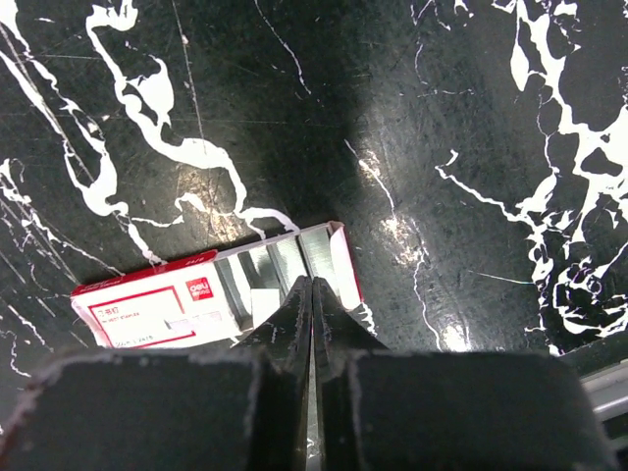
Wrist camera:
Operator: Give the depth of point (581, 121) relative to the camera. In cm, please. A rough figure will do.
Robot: 15
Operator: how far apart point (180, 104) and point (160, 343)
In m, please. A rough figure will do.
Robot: 0.11
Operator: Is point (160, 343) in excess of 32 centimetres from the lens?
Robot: nope
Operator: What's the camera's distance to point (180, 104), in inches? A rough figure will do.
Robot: 6
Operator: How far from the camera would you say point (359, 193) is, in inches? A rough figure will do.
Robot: 6
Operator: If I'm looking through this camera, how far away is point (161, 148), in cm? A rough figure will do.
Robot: 15
